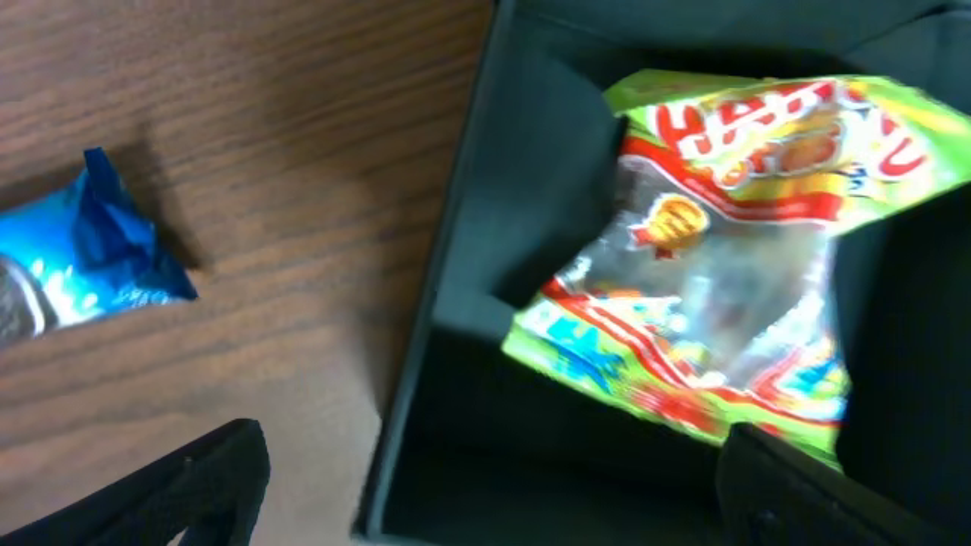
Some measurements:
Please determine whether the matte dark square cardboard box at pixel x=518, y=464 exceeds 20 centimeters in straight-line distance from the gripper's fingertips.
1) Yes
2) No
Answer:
2
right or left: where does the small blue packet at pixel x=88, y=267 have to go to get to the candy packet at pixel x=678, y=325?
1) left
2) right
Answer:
2
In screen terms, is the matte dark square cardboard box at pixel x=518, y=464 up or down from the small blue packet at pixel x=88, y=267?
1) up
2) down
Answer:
2
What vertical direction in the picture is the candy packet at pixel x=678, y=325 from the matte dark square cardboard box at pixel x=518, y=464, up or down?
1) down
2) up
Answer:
2
